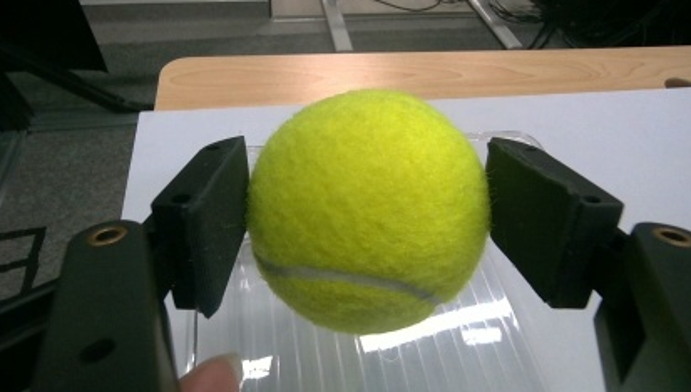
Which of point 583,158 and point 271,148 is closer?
point 271,148

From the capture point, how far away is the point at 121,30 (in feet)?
4.86

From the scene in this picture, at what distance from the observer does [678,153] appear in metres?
0.30

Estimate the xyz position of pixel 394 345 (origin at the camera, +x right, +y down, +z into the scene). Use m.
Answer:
(0.024, 0.075, 0.183)

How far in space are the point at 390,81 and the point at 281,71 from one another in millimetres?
106

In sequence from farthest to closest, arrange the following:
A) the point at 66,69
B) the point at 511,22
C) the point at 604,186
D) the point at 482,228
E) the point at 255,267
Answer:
1. the point at 511,22
2. the point at 66,69
3. the point at 604,186
4. the point at 255,267
5. the point at 482,228

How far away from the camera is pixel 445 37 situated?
1723mm

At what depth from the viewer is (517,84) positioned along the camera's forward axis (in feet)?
1.24

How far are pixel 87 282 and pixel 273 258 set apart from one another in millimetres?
33

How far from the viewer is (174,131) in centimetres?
26.0

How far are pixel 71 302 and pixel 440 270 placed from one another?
6.5 cm

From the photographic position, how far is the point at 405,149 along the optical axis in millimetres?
71

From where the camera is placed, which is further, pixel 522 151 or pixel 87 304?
pixel 522 151

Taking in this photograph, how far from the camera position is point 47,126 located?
3.695 feet

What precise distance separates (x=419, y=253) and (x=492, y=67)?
1.255ft

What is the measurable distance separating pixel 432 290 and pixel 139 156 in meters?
0.23

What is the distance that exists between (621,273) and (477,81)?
34.1 centimetres

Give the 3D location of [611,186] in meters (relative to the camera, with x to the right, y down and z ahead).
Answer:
(0.198, -0.007, 0.270)

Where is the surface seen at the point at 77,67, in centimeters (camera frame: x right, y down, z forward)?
(-84.2, -40.3, 112.6)

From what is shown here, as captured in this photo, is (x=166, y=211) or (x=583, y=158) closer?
(x=166, y=211)

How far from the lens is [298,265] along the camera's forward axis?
0.07m

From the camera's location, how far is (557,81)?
39.0 cm

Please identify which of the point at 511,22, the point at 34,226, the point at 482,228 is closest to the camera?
the point at 482,228
